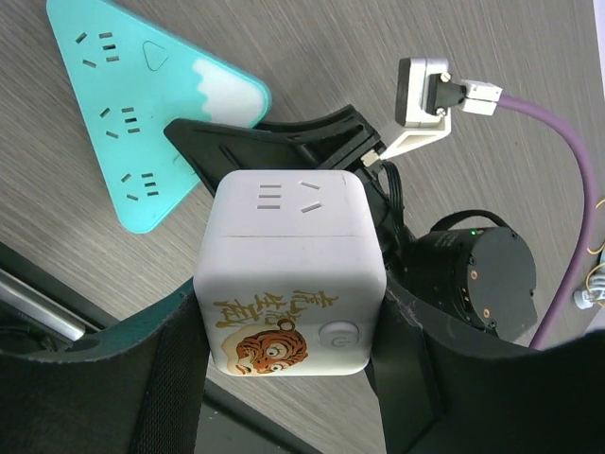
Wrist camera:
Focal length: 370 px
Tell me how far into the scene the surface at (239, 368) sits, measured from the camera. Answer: 12.8 centimeters.
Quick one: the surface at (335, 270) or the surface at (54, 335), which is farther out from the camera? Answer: The surface at (54, 335).
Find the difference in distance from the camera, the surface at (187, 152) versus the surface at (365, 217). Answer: 10.8 centimeters.
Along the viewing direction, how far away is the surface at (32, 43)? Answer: 22.6 centimeters.
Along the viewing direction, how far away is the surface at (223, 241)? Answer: 11.4 centimeters.
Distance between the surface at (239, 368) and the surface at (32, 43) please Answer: 23.9 centimeters.
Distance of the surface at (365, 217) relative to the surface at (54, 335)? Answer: 26.2 centimeters.
